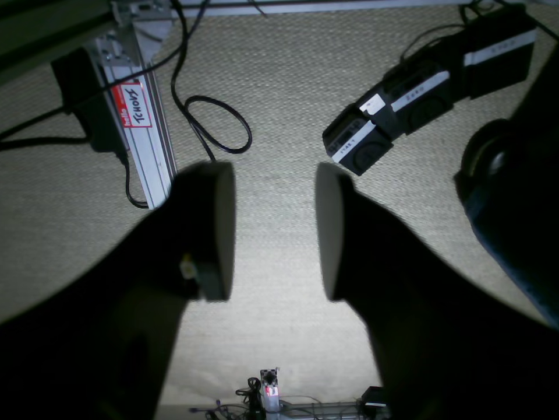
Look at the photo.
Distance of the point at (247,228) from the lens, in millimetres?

Close to 909mm.

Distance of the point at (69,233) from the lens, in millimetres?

Close to 929mm.

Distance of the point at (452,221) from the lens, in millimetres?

Close to 916mm.

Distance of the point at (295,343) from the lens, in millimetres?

Close to 1284mm.

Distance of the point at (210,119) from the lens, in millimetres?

Close to 716mm.

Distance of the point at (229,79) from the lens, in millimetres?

Close to 667mm.

